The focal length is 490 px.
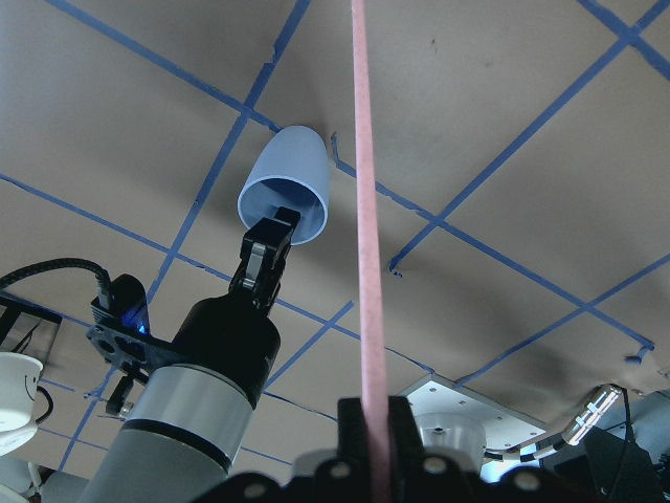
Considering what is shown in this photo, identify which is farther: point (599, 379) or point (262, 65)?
point (599, 379)

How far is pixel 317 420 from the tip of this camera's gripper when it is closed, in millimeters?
791

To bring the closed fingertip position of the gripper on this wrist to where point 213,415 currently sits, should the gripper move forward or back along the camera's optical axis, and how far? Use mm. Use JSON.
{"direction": "forward", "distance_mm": 135}

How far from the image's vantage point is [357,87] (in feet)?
0.685

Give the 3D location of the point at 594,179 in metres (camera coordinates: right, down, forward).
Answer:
(0.261, -0.073, 0.495)

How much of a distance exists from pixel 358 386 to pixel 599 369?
0.367m

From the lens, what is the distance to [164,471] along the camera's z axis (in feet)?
0.874

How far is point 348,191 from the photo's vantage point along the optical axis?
53.4 centimetres

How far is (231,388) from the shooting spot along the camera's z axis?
0.312 metres

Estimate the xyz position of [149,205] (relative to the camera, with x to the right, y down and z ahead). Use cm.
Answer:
(-22.1, -5.4, 57.4)

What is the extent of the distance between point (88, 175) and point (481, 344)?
555 mm

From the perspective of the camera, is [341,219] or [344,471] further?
[341,219]

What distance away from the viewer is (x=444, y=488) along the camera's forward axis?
0.344ft

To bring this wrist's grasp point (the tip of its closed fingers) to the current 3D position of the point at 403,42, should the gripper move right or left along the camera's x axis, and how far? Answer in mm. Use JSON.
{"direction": "right", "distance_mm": 45}

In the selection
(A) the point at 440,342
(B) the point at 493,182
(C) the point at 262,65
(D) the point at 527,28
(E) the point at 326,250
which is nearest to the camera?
(D) the point at 527,28

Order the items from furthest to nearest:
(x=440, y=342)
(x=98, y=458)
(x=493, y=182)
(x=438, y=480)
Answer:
1. (x=98, y=458)
2. (x=440, y=342)
3. (x=493, y=182)
4. (x=438, y=480)

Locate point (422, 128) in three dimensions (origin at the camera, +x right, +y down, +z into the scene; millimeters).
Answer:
(83, -119, 473)

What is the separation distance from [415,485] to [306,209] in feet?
1.234

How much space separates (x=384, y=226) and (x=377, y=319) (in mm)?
412

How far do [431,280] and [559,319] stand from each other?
0.608 feet

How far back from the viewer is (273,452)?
1020 millimetres

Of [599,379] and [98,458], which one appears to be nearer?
[599,379]

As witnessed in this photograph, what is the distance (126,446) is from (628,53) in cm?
47.6

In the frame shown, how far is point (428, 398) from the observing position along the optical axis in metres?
0.793

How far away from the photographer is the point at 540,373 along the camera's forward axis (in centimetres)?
73.6

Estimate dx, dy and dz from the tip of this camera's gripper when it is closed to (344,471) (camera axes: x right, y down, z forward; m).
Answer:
(-0.010, -0.008, -0.049)

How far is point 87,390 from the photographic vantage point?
2.980ft
